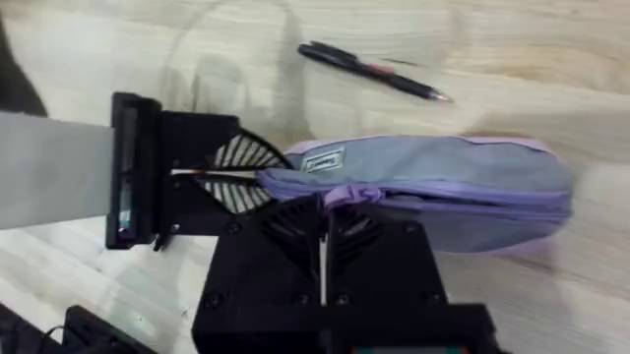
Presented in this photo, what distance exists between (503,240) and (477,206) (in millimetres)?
38

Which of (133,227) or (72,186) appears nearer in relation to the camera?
(72,186)

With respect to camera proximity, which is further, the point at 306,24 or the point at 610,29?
the point at 306,24

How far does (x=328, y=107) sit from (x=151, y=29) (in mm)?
243

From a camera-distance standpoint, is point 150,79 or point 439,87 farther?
point 150,79

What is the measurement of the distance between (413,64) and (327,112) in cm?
8.6

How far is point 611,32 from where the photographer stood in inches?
9.79

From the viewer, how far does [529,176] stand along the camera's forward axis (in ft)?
0.724

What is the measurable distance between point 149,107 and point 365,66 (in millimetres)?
176

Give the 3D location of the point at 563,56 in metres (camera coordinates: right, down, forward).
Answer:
(0.177, -0.084, 0.260)

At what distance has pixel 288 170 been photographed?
0.872 ft

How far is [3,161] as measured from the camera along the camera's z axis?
0.166 m

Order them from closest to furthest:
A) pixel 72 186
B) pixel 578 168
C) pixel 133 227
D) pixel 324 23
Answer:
pixel 72 186 < pixel 133 227 < pixel 578 168 < pixel 324 23

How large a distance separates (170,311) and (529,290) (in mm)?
372

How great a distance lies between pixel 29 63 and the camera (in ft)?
1.671

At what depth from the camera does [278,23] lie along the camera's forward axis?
350 millimetres

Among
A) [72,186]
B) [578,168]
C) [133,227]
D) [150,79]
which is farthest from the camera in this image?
[150,79]

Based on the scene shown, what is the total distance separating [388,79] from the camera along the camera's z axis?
30.4cm

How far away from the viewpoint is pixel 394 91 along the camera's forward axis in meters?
0.309

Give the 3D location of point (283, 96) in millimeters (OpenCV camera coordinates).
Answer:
(-35, -74, 351)

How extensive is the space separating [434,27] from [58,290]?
0.577 metres

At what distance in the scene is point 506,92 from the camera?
0.275 m

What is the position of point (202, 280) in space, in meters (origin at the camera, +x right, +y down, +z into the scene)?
(-0.130, 0.121, 0.401)
